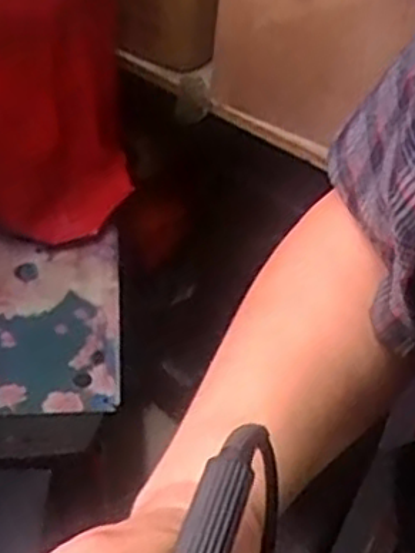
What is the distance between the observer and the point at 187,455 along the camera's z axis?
1.208 ft

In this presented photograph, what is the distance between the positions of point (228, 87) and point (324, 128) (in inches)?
5.25

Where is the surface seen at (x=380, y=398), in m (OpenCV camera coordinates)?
(0.088, 0.062, 0.441)

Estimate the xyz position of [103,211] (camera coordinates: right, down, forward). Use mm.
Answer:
(-127, -78, 1051)

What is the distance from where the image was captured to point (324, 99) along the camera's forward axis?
85.1 cm

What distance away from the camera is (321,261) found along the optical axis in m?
0.466

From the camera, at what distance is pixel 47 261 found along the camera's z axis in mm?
1027

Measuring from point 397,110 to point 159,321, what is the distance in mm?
1021

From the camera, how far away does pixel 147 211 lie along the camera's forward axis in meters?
1.330

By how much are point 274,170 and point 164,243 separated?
213 mm

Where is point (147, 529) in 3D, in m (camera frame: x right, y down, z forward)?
(-0.020, 0.085, 0.285)

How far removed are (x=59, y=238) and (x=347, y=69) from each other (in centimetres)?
40.2

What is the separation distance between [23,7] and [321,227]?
0.450 meters

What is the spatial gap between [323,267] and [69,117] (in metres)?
0.561

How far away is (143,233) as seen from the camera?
4.389 feet

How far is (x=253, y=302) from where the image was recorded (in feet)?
1.507

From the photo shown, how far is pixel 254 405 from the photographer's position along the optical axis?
389 millimetres

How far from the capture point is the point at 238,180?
1374mm
